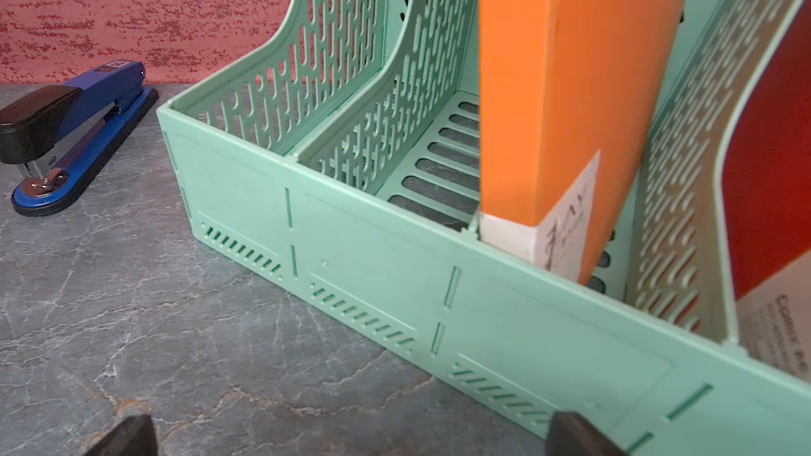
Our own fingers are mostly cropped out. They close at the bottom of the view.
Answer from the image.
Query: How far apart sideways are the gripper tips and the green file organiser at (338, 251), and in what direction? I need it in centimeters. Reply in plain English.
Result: That's 0.5 cm to the left.
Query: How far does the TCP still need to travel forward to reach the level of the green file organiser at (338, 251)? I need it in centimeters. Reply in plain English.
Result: The green file organiser at (338, 251) is 10.1 cm ahead.
